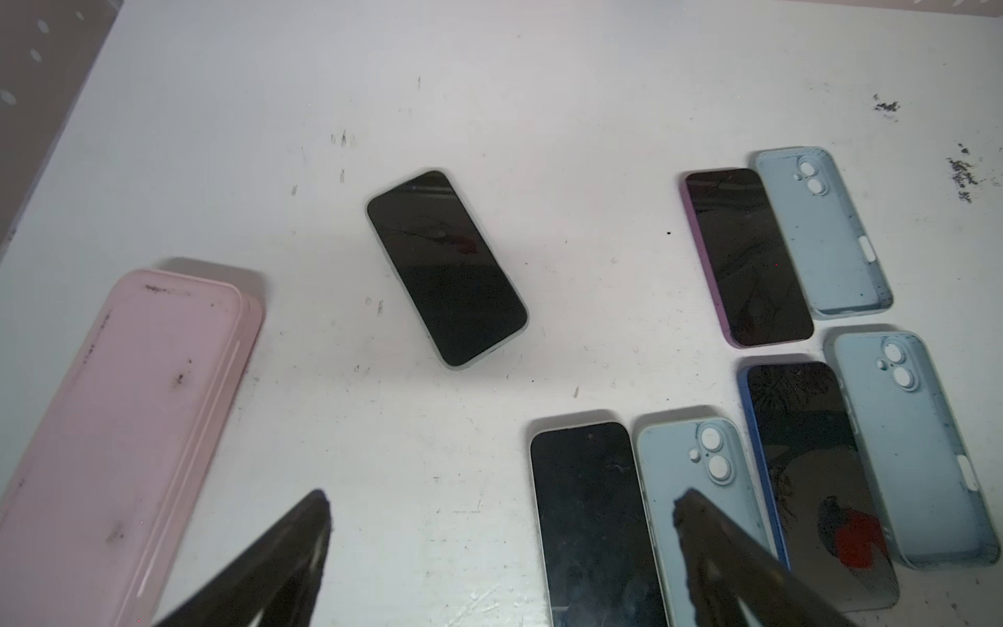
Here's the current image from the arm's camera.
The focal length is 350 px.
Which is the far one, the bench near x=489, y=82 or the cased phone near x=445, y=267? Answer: the bench
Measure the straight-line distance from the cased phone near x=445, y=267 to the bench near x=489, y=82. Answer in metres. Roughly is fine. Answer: 0.19 m
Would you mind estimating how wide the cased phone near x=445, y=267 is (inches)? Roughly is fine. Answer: 3 in
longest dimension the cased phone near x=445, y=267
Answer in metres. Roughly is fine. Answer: 0.15 m
